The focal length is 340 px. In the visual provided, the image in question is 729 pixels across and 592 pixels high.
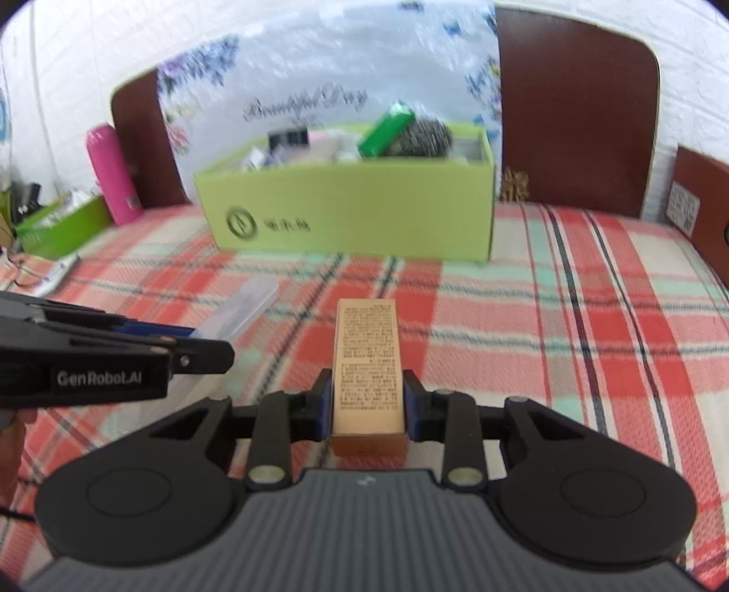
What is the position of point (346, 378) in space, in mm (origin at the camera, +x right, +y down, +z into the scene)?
(-7, 33, 132)

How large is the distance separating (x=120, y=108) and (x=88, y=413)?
1.820ft

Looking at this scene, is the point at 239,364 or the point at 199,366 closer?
the point at 199,366

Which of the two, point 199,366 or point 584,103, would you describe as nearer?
point 199,366

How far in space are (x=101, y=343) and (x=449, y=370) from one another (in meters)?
0.181

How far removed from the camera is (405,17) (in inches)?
11.05

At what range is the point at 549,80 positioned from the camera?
281 millimetres

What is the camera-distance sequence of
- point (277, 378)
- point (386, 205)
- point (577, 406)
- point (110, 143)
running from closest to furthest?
point (577, 406) → point (277, 378) → point (386, 205) → point (110, 143)

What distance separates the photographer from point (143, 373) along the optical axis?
93 mm

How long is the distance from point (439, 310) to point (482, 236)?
71mm

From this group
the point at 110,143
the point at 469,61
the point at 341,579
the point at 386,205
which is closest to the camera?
the point at 341,579

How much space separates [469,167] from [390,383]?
0.170 metres

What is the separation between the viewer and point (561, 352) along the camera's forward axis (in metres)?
0.197

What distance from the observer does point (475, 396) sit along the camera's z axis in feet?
0.598

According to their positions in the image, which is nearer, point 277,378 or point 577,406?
point 577,406

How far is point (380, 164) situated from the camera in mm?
241

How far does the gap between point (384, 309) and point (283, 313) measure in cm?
11.8

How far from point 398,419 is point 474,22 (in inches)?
15.29

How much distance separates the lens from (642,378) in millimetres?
165

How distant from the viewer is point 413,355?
0.212 meters

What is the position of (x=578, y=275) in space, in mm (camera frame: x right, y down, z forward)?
(184, -16, 251)

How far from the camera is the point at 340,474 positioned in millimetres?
58

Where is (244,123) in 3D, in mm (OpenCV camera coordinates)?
(-166, -236, 403)
